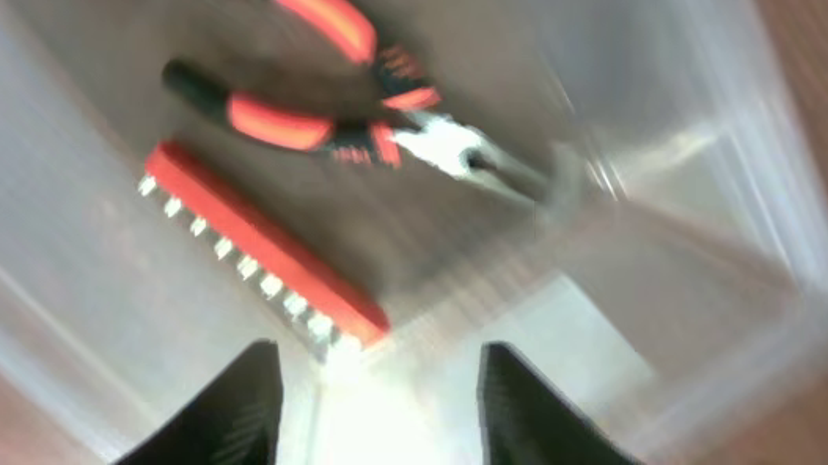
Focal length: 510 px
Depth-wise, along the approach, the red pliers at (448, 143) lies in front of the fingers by 13 centimetres.
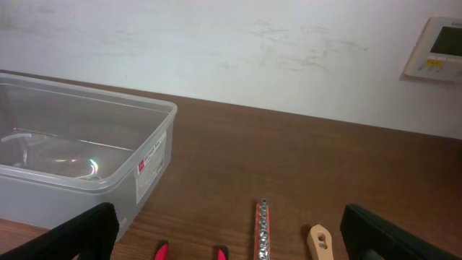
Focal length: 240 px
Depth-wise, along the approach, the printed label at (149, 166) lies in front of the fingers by 16 centimetres.
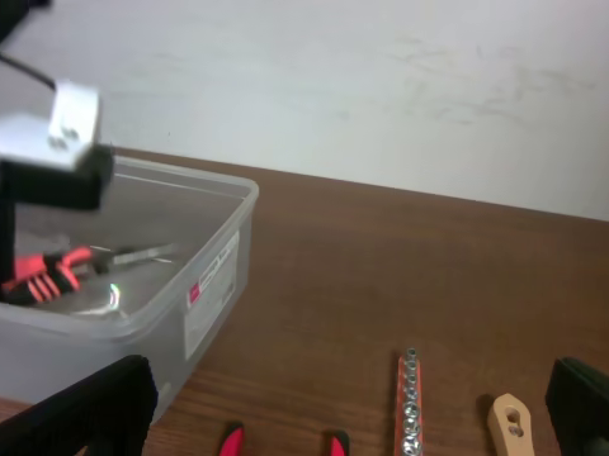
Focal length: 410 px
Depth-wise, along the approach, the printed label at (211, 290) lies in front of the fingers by 16 centimetres.
